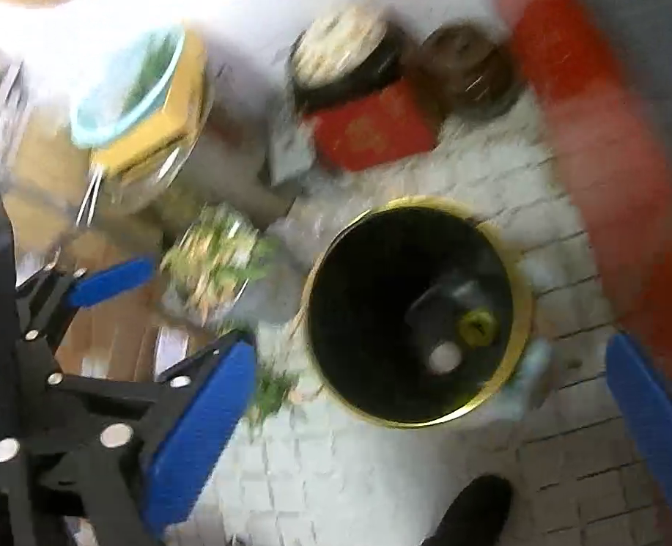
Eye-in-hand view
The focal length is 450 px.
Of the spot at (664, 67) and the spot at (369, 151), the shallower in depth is the spot at (664, 67).
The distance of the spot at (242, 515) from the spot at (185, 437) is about 115 centimeters.
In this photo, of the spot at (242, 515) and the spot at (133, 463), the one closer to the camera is the spot at (133, 463).
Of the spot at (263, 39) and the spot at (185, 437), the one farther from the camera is the spot at (263, 39).
